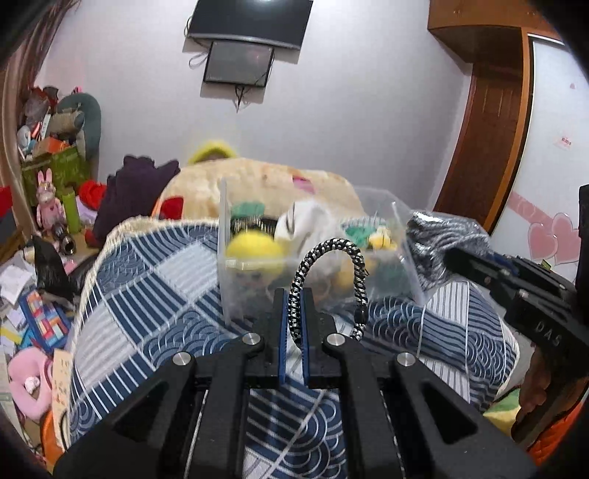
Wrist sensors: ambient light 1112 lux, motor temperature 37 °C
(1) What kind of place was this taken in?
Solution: It looks like a cluttered bedroom with a bed in the middle.
(2) Is pixel [477, 140] in excess of 300 centimeters from the lens?
Solution: no
(3) quick check: the blue-and-white patterned cloth located at [147, 295] or the yellow ball located at [254, 247] closer to cam?
Solution: yellow ball
(4) What's the camera depth reading for pixel [460, 347], in cm? Digits only.
Solution: 18.4
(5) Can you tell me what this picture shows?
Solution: A black gripper holds up a looped black-and-white cord in front of a clear bin of soft items on a patterned bed, while another gripper at the right holds something silvery and crinkled.
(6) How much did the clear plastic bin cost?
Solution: I can't tell its price from a photo.
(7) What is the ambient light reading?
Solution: 1112 lux
(8) Are the camera and pixel [424, 243] less than 20 centimeters apart?
Solution: yes
